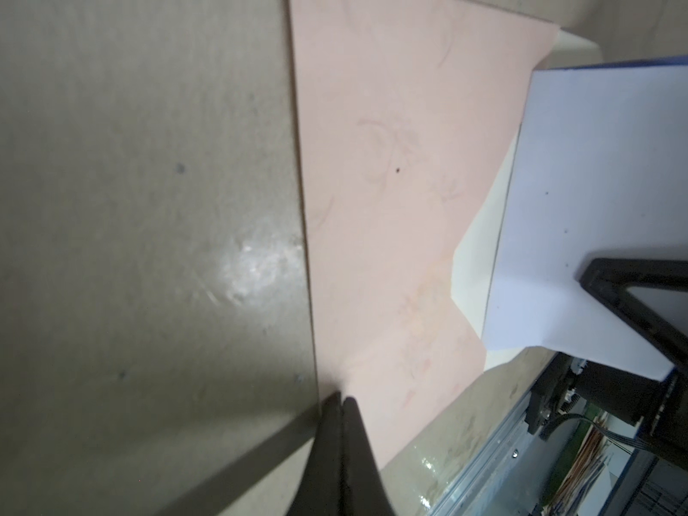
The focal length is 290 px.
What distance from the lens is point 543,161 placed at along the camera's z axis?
119 millimetres

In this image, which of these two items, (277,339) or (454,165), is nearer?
(277,339)

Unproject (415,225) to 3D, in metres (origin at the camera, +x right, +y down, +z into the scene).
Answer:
(0.022, -0.010, 0.092)

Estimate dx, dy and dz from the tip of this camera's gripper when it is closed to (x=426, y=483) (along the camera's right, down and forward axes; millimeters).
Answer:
(52, 79, 84)

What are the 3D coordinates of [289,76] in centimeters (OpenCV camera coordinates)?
(-1.1, -3.3, 5.4)

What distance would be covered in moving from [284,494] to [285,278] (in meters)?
0.074

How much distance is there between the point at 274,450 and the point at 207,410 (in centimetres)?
2.9

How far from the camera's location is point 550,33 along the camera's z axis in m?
0.105

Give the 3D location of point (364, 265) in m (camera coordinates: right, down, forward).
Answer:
(0.006, 0.002, 0.084)

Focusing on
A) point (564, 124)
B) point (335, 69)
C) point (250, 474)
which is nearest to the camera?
point (335, 69)

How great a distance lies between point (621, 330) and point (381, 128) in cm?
14.9

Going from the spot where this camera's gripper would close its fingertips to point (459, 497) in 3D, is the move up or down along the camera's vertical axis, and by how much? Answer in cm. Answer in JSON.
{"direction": "down", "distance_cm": 13.2}

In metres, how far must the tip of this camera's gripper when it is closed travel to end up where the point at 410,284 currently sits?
0.047

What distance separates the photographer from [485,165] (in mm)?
107

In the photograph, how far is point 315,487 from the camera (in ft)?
0.204

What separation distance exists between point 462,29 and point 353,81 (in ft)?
0.131

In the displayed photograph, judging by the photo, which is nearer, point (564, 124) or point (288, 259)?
point (288, 259)

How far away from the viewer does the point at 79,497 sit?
0.189 ft

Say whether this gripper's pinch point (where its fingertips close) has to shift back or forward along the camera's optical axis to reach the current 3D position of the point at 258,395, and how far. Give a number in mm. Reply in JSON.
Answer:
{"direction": "back", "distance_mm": 19}

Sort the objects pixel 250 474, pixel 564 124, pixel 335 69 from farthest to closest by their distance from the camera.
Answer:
pixel 564 124, pixel 250 474, pixel 335 69

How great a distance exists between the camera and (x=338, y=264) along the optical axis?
0.256ft

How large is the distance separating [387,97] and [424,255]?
51mm

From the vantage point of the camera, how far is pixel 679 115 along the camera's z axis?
0.098 metres

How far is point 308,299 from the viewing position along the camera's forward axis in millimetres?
76

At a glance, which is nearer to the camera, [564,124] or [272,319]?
[272,319]

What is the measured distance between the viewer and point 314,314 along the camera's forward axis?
7.9 centimetres

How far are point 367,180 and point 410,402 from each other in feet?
0.325
